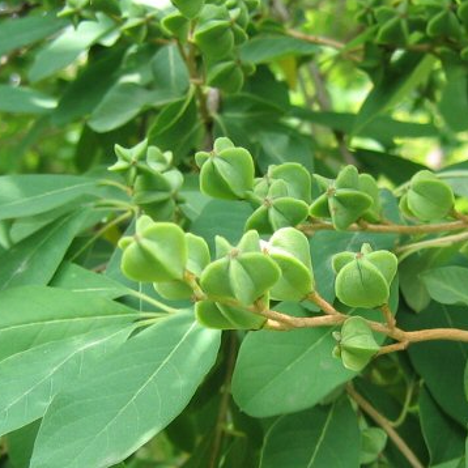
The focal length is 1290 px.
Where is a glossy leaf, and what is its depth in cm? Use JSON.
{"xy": [286, 369], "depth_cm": 24.8}
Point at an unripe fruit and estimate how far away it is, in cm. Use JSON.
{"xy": [241, 273], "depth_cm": 20.2}
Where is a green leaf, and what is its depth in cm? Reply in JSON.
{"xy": [454, 364], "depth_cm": 28.1}
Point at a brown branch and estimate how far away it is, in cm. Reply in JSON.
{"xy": [463, 224], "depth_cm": 25.9}
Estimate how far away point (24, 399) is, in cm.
23.8
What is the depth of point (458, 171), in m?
0.308
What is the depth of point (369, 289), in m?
0.220
